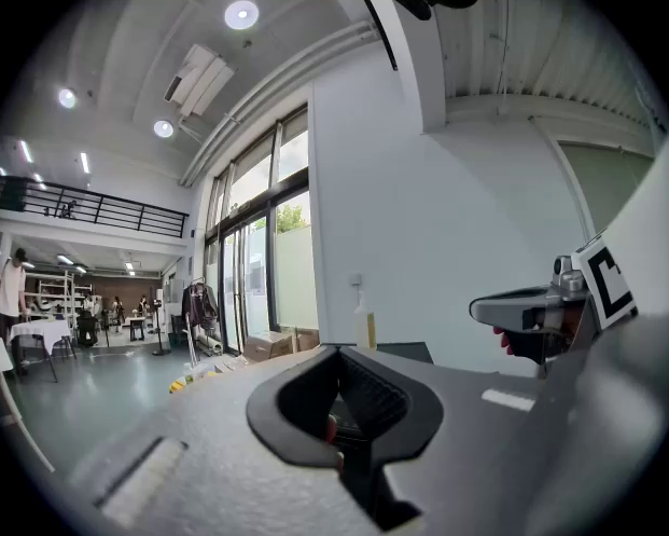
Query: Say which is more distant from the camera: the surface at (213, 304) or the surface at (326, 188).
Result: I'd go with the surface at (213, 304).
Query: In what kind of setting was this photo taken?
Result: The photo was taken in a spacious indoor room with a high ceiling, white walls and tall windows.
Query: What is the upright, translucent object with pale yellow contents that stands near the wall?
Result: It appears to be a bottle containing a pale yellow liquid.
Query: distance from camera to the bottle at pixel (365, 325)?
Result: 0.70 m, roughly.
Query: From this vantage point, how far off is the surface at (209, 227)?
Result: I'd say 3.49 m.
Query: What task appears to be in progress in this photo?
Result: A gripper appears to be positioned over a grey surface, but the exact task is not clear from this photo.
